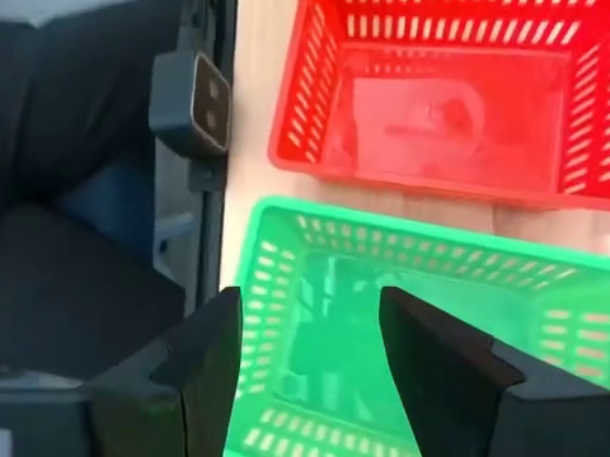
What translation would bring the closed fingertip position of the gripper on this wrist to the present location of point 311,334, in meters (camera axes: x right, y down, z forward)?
(0.000, 0.038, 0.111)

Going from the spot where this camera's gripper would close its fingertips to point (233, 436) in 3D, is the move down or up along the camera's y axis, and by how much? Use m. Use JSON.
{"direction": "down", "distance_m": 0.079}

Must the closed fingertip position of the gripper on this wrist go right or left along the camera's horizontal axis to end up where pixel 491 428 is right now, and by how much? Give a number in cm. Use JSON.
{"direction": "right", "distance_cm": 2.5}

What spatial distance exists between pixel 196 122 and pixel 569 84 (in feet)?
0.632

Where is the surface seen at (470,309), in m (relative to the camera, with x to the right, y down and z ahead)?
(0.083, 0.041, 0.212)

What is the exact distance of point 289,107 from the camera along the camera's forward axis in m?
0.194

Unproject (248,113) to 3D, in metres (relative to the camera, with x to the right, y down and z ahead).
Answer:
(-0.035, -0.071, 0.253)

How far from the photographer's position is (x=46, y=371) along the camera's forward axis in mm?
440

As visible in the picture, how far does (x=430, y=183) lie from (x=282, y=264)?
82mm

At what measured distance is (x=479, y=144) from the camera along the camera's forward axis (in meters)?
0.226

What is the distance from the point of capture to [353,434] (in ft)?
0.685

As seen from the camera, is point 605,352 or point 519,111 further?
point 519,111

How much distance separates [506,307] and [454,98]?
0.376 ft

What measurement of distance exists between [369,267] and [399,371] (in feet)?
0.421

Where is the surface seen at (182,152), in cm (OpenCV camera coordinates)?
(-6.9, -4.2, 22.6)

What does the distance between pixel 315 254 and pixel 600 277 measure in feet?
0.410

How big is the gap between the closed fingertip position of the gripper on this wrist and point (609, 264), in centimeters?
11.5

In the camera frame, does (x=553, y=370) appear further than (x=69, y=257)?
No

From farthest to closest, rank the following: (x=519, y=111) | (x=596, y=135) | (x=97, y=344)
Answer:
1. (x=97, y=344)
2. (x=519, y=111)
3. (x=596, y=135)

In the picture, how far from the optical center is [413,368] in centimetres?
8.8

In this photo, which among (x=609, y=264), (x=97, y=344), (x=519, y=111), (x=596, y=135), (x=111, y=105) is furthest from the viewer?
(x=111, y=105)

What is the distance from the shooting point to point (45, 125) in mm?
503

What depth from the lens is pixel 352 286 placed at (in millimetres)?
222

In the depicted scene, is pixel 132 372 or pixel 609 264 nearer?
pixel 132 372

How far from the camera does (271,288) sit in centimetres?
20.2

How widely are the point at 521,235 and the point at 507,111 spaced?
6.7 centimetres

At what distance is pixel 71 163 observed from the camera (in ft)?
1.750
